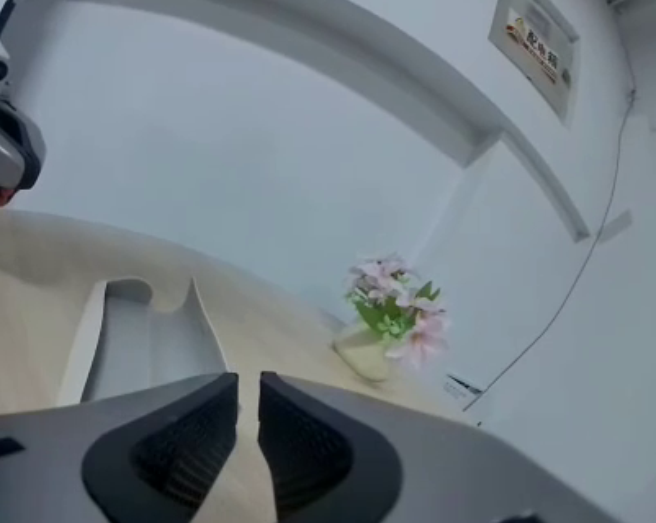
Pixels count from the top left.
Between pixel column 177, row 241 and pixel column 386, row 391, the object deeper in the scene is pixel column 177, row 241.
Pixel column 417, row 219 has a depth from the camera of 83.2cm.
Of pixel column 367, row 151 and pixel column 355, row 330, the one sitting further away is pixel column 367, row 151.
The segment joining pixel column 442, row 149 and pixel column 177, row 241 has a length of 90.9cm.
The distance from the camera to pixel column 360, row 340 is 37.1cm.
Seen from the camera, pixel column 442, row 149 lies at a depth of 79.4cm.
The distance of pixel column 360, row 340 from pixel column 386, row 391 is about 9.2cm.
